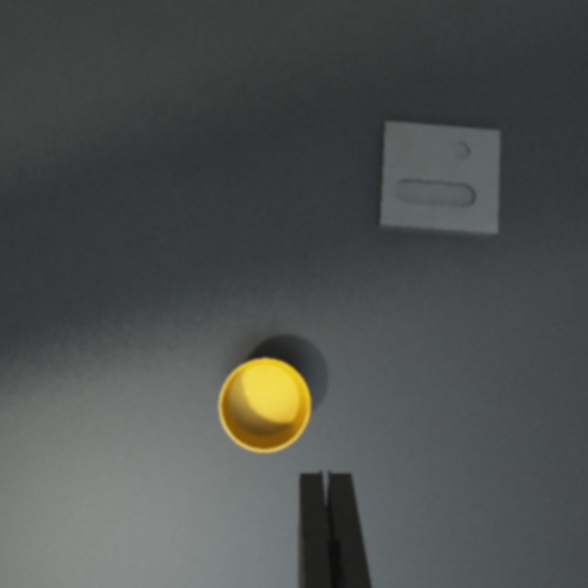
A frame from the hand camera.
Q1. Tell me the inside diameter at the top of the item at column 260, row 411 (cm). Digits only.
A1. 5.3

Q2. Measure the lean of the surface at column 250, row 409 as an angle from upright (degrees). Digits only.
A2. 90

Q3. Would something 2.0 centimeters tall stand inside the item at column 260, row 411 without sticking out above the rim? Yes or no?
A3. Yes

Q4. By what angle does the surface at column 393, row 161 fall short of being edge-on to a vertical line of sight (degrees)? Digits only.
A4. 89

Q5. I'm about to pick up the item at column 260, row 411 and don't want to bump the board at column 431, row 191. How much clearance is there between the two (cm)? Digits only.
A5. 11.3

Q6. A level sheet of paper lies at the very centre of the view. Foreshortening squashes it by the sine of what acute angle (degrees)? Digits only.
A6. 85

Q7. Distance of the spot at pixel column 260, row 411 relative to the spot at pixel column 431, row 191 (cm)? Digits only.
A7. 18.8

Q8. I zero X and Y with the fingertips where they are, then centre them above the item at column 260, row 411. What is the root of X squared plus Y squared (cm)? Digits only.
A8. 0.9

